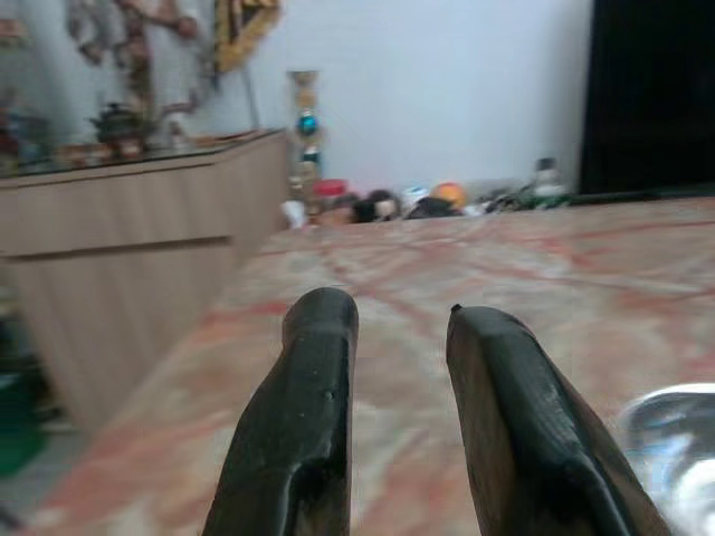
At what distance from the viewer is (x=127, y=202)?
0.963 meters

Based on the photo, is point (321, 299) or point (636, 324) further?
point (636, 324)

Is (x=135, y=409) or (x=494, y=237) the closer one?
(x=135, y=409)

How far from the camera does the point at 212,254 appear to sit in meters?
0.995

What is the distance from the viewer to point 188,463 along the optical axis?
0.360 metres

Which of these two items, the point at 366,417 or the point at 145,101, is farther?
the point at 145,101

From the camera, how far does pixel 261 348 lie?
517mm

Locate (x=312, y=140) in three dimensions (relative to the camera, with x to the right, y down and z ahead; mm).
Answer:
(-150, -419, 1465)

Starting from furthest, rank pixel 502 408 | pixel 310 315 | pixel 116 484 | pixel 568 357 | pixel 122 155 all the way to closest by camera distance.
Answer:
1. pixel 122 155
2. pixel 568 357
3. pixel 116 484
4. pixel 310 315
5. pixel 502 408

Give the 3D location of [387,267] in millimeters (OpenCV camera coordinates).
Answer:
(45, -2, 712)

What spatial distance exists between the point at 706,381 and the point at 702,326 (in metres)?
0.101

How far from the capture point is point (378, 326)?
0.532m

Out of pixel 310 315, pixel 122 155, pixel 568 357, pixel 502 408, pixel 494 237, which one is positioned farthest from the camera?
pixel 122 155

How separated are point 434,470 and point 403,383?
108mm

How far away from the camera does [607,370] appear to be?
410 millimetres

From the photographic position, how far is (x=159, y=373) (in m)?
0.491

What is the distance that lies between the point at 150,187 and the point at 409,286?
2.053 ft

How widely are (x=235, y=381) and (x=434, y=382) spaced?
7.92 inches

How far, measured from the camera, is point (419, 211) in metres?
1.213

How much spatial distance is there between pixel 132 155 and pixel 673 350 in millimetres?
1055

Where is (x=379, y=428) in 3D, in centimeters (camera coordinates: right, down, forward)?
(1.7, 13.2, 37.3)

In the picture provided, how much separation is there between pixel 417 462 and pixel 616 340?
25.9 cm

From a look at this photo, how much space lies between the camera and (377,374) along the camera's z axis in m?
0.444
